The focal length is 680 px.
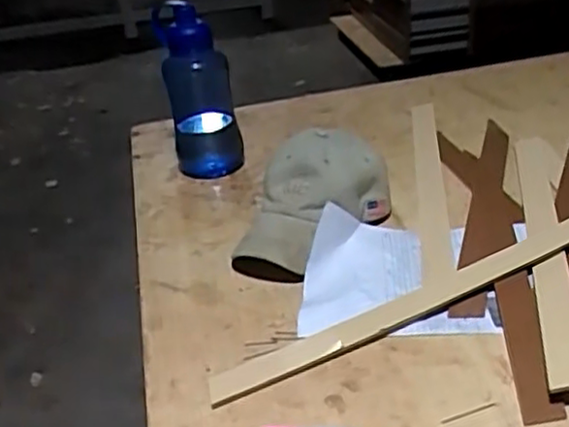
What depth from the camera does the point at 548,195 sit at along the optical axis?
914mm

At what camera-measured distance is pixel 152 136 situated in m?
1.238

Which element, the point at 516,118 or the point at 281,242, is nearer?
the point at 281,242

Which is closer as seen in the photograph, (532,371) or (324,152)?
(532,371)

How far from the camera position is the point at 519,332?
2.325 ft

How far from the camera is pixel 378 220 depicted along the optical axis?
0.927 metres

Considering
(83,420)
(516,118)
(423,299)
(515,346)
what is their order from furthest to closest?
(83,420)
(516,118)
(423,299)
(515,346)

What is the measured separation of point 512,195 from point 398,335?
33.1cm

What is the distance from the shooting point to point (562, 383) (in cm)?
61.4

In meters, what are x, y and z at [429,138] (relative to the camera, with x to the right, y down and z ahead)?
(0.244, -0.126, 1.131)

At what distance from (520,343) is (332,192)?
292 mm

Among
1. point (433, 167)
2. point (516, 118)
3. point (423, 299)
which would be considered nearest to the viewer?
point (423, 299)

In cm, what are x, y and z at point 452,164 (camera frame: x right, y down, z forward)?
(26.5, -7.7, 106.5)

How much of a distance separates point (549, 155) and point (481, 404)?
0.516 meters

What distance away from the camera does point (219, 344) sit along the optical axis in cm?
75.9

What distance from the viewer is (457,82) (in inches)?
53.23

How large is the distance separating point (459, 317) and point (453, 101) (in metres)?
0.606

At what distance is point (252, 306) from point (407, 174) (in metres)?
0.390

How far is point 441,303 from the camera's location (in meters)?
0.756

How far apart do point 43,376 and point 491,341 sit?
1.540m

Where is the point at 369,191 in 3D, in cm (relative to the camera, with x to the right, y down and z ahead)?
(11.3, -2.9, 90.0)

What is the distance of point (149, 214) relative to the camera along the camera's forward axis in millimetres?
1010
